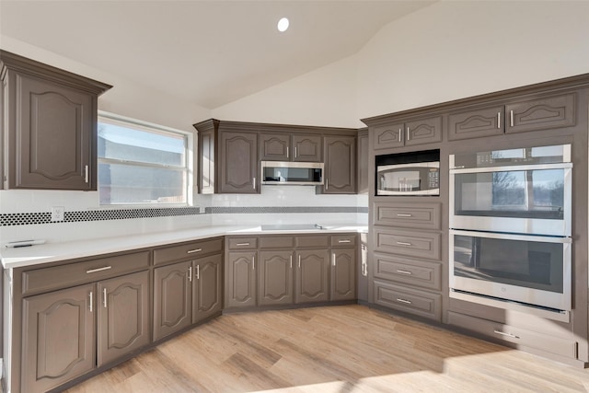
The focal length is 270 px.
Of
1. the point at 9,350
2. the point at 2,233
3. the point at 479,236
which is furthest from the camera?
the point at 479,236

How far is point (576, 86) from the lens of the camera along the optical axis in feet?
6.36

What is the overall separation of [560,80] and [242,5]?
2472mm

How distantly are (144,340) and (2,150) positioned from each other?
1689 millimetres

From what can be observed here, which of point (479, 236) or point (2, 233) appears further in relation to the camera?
point (479, 236)

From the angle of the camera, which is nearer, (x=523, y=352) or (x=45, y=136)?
(x=45, y=136)

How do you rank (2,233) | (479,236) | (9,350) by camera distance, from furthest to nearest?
(479,236)
(2,233)
(9,350)

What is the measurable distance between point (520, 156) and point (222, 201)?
3124 millimetres

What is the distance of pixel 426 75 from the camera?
10.4ft

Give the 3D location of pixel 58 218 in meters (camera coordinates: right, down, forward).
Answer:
(-1.90, 0.18, 2.14)

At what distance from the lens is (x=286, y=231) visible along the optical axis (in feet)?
9.68

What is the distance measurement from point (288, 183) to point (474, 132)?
6.43 ft

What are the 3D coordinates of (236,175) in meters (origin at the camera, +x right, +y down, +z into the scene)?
(-0.69, -0.26, 3.21)

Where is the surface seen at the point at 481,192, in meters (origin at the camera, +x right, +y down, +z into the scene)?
(1.63, -0.03, 2.32)

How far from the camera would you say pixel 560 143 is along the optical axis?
2.00 m

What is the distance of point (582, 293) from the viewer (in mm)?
1964

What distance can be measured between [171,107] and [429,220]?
3.04m

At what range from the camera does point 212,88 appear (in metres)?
3.10

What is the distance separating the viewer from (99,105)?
2.40m

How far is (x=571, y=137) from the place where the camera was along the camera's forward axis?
1975 mm

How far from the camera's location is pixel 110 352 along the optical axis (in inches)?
75.6

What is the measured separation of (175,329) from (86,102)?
199 centimetres
